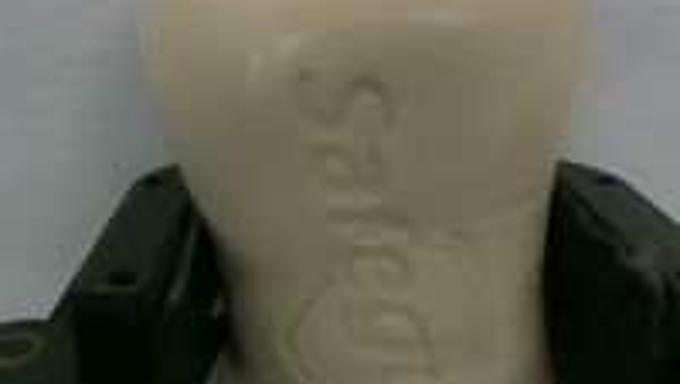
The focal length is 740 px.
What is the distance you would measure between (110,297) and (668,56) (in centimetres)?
8.6

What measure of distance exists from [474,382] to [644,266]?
0.073ft

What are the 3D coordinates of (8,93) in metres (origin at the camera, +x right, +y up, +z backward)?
(-0.046, 0.014, -0.100)

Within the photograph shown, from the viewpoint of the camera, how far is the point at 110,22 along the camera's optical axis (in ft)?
0.324

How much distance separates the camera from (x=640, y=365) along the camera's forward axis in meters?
0.074

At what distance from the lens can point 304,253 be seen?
0.080 m

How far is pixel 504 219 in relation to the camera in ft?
0.265

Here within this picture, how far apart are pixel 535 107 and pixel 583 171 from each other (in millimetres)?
33

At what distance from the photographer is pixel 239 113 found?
0.075 metres

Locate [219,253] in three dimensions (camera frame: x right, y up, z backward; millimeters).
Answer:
(-14, -7, -86)

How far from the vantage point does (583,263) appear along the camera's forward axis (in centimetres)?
8.3

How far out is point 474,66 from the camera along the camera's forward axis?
73mm

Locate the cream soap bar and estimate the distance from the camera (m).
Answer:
(375, 215), 0.078 m

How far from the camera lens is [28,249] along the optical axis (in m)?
0.106

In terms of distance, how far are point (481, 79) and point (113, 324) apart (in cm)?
4.3
